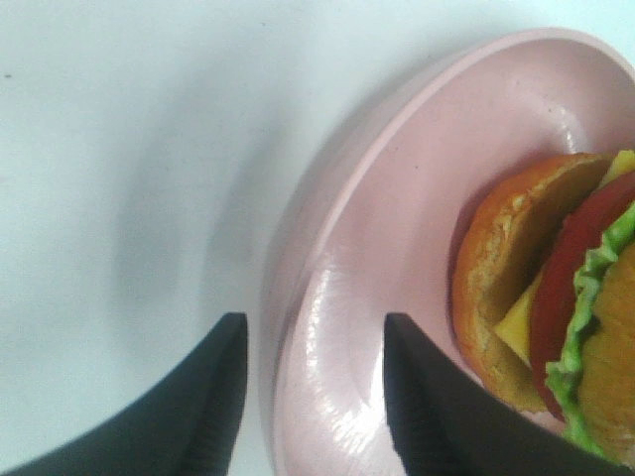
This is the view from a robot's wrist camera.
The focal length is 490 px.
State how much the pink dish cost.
I can't tell what the pink dish cost from a photo.
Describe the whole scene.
A burger with a brown bun, a green leafy layer, a dark red layer and yellow pieces sits in a pink dish on a pale surface. Two dark gripper fingers reach in from the bottom edge of the view.
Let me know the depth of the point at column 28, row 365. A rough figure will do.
12 centimetres
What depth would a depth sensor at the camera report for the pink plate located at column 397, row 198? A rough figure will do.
17 centimetres
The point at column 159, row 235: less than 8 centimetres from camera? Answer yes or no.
no
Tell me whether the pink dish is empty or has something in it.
The pink dish has something in it.
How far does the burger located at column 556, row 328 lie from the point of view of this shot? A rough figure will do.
15 centimetres
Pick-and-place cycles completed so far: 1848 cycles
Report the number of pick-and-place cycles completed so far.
1848 cycles
